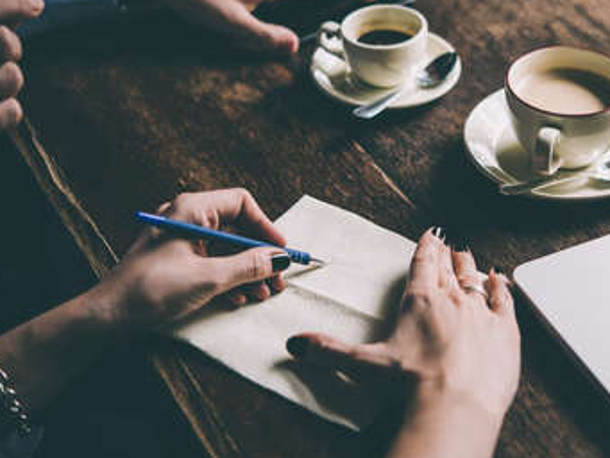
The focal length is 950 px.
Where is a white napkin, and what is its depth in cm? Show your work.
Location: (313, 308)
Edge pixels: (256, 381), (380, 228)
Span in pixels = √((380 - 256)² + (381 - 228)²) = 197 px
Physical span ≈ 13.2 cm
Depth = focal length × physical span / span in pixels = 950 × 13.2 / 197 = 63.7 cm
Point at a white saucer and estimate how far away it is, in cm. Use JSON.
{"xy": [516, 160], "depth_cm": 72.7}
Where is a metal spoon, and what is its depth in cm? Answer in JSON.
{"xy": [594, 172], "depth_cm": 69.9}
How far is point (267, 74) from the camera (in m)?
0.85
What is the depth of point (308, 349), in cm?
59.3
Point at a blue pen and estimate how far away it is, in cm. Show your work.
Location: (220, 237)
Edge pixels: (135, 215), (324, 262)
Span in pixels = √((324 - 135)² + (262 - 215)²) = 195 px
Physical span ≈ 13.3 cm
Depth = focal length × physical span / span in pixels = 950 × 13.3 / 195 = 64.8 cm
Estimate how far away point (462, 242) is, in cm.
67.5
